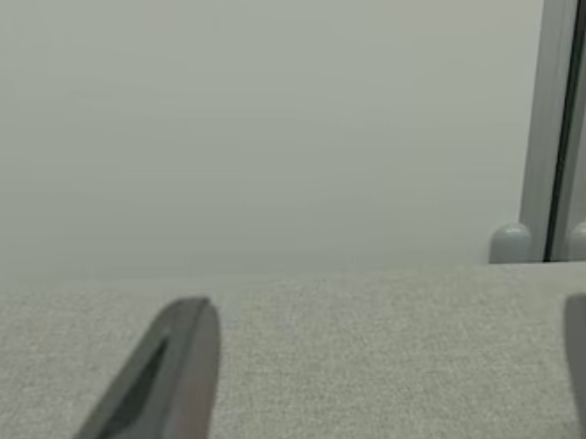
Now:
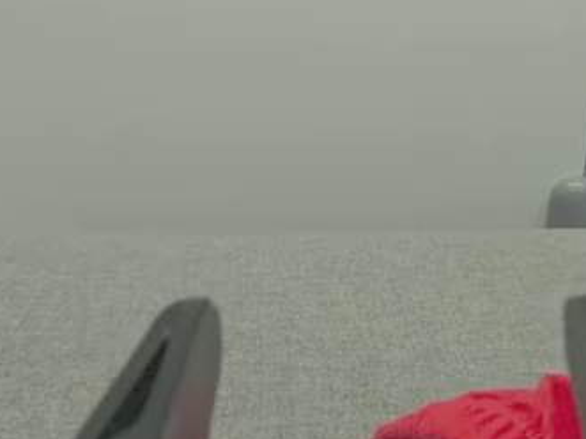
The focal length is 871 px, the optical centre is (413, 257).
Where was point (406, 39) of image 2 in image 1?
[356, 110]
